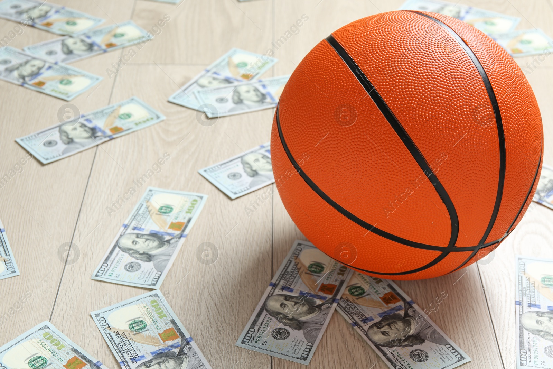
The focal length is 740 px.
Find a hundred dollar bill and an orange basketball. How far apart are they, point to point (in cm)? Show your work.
Hundred dollar bill: pixel (90, 129), depth ≈ 87.0 cm
Orange basketball: pixel (406, 145), depth ≈ 56.4 cm
Difference across the image ≈ 31.9 cm
Depth difference = 87.0 - 56.4 = 30.6 cm
Total distance = √(difference across the image² + depth difference²) = √(31.9² + 30.6²) = 44.2 cm
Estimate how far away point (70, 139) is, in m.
0.856
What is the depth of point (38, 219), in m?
0.758
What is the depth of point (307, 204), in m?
0.624
